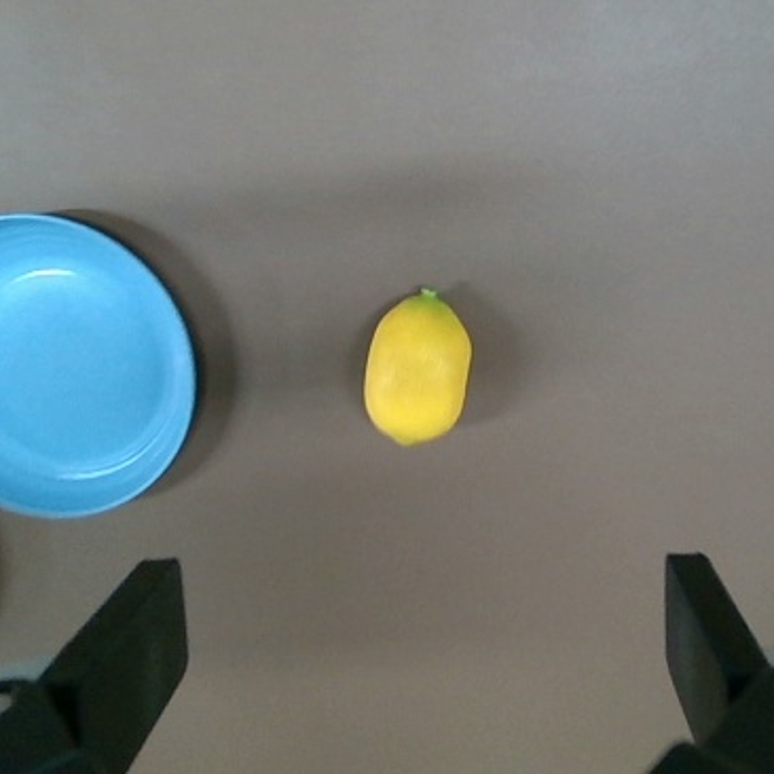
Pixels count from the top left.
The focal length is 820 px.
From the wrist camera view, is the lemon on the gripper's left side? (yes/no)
yes

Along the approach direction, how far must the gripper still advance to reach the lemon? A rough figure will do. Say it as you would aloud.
thirty centimetres

